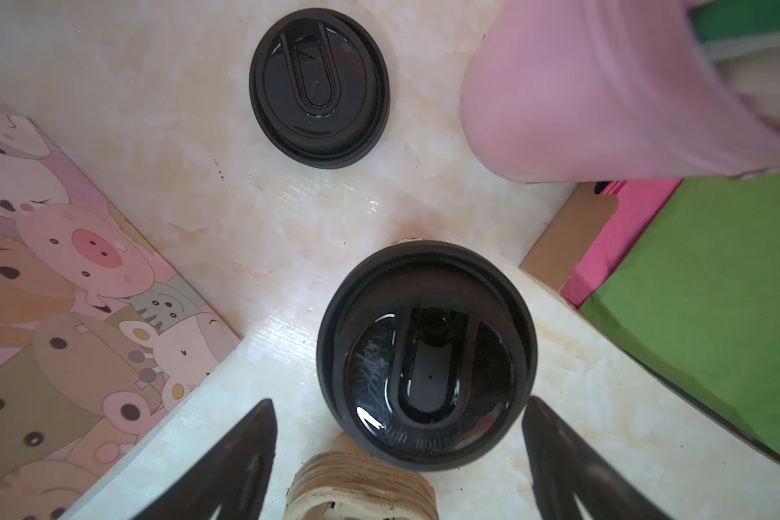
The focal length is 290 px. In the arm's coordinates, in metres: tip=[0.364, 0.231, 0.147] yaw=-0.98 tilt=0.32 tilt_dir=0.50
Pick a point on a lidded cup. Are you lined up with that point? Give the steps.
Lidded cup: pixel (426, 355)
Spot straight below the gripper: (397, 398)
Gap right in the image ≈ 0.010 m
Gap up in the image ≈ 0.015 m
Image right, in the arm's axes = (cos(yaw), sin(yaw)) = (cos(-0.98), sin(-0.98)) = (0.557, -0.830)
Image up, in the arm's axes = (-sin(yaw), cos(yaw)) = (0.830, 0.557)
Move = gap right · image right + gap up · image up = 0.010 · (0.557, -0.830) + 0.015 · (0.830, 0.557) = (0.018, 0.000) m
Goal = tip + move = (0.364, 0.231) + (0.018, 0.000) = (0.382, 0.231) m
Length of the move = √(0.018² + 0.000²) = 0.018 m
Lined up (within 0.02 m)? 0.018 < 0.02, so yes
